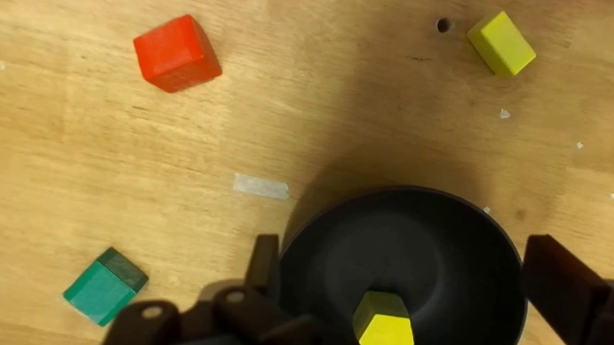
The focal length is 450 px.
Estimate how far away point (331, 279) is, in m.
0.354
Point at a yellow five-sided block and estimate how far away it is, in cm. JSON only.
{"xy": [385, 334], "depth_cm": 32.3}
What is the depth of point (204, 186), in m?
0.335
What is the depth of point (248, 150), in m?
0.328
